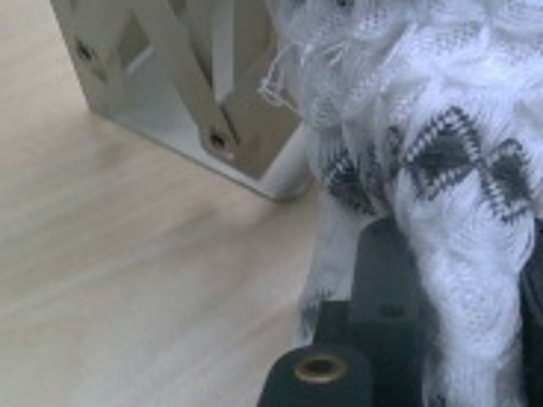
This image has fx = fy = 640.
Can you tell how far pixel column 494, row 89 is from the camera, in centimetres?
approx. 8.3 cm

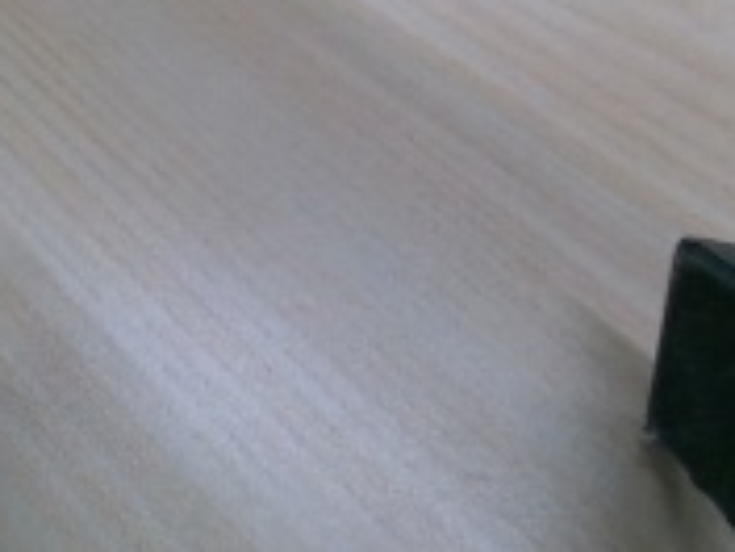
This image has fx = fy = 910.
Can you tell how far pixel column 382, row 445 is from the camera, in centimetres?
approx. 10.4 cm

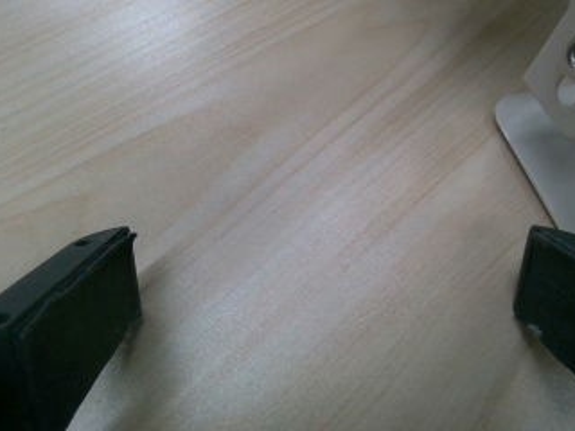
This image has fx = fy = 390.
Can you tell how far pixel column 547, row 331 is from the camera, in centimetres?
approx. 7.9 cm

